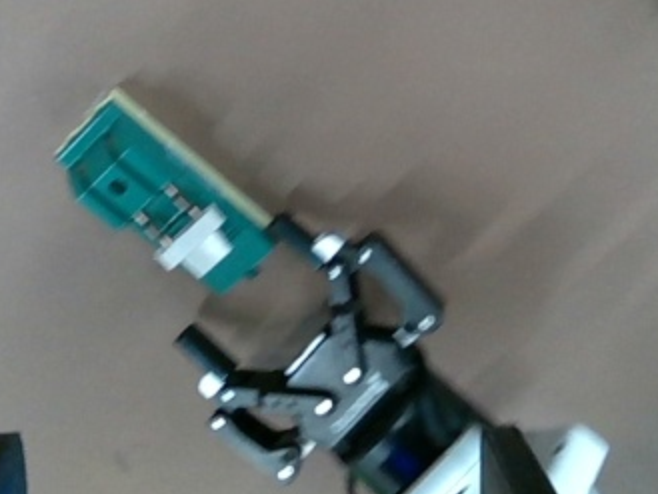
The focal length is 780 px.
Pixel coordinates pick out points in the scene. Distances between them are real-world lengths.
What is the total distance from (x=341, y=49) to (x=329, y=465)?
0.294 metres

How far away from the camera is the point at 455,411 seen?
41.2 cm

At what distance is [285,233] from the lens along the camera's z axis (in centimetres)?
42.1

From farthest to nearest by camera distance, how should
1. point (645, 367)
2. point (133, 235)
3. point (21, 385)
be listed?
point (645, 367) > point (21, 385) > point (133, 235)

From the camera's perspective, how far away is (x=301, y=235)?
16.40 inches

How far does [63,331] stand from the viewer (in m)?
0.473

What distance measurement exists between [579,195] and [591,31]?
9.9 cm

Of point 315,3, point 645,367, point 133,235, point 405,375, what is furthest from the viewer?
point 645,367

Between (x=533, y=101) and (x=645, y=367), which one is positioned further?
(x=645, y=367)

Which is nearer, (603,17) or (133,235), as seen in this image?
(603,17)

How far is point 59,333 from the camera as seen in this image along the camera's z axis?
47.4 cm

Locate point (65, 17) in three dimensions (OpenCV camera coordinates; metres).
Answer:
(-0.134, -0.116, 0.377)

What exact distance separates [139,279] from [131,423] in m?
0.112

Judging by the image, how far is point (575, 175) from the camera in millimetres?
452

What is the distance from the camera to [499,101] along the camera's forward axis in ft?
1.391

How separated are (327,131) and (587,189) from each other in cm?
15.9

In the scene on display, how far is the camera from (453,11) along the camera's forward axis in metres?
0.395

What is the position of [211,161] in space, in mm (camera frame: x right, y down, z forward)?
(-65, -48, 425)

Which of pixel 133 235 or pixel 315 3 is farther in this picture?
pixel 133 235

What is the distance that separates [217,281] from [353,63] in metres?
0.140

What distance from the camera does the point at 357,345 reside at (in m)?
0.407

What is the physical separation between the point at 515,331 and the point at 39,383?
0.994ft

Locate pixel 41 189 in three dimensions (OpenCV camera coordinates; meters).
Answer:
(-0.160, -0.032, 0.424)
